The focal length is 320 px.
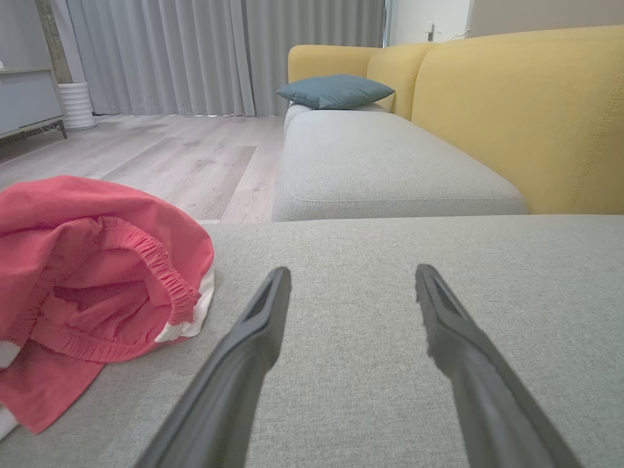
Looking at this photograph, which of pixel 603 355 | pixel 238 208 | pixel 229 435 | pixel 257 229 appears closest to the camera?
pixel 229 435

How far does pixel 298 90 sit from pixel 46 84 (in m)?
1.97

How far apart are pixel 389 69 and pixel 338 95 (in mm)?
545

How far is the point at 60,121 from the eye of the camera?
2.62 meters

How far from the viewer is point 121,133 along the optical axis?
2781 mm

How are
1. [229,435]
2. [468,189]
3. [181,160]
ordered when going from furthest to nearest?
[181,160], [468,189], [229,435]

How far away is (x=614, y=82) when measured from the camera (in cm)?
50.5

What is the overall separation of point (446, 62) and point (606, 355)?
4.149 ft

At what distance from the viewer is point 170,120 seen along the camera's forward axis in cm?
331.9

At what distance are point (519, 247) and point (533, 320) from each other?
0.14 metres

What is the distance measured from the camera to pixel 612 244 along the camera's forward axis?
14.26 inches

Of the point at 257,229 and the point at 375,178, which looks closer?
the point at 257,229

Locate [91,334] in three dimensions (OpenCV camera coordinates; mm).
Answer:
(-167, 77, 254)

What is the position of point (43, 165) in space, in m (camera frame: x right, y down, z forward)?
(-1.578, -0.403, 2.020)

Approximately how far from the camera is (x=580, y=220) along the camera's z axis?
44.3 cm

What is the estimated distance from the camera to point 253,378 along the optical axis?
7.6 centimetres

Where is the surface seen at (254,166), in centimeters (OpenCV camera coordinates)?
(-34.0, -40.4, 198.5)

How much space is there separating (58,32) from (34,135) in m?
0.88

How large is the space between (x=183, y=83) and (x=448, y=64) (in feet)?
10.25

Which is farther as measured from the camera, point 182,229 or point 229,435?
point 182,229

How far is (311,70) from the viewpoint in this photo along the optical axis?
2.65 metres

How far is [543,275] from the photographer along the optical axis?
0.31m

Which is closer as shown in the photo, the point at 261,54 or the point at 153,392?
the point at 153,392
